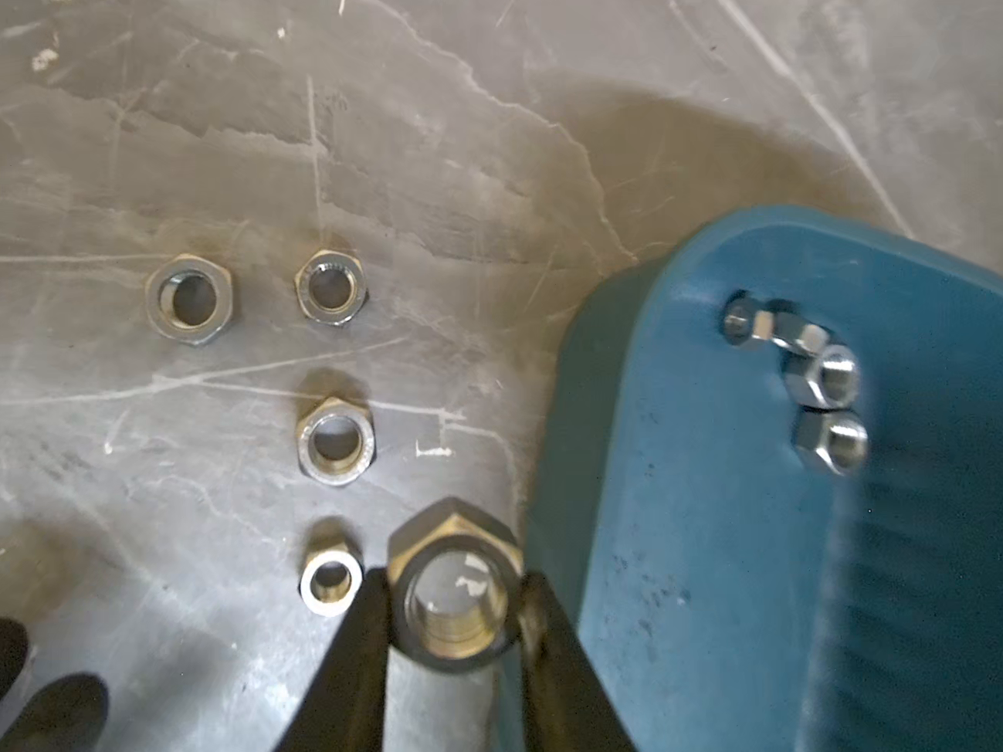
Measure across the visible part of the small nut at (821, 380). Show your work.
True size ≈ 2.8 cm
Opposite edges: (789, 391), (859, 369)
Size in pixels = √((859 - 789)² + (391 - 369)²) = 73 px
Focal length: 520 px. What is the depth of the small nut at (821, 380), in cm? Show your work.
Depth = focal length × true size / size in pixels = 520 × 2.8 / 73 = 19.9 cm
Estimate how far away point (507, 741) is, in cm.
17.2
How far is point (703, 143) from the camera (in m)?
0.21
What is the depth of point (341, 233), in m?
0.17
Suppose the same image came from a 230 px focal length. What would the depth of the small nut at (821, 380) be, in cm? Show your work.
Depth = focal length × true size / size in pixels = 230 × 2.8 / 73 = 8.8 cm
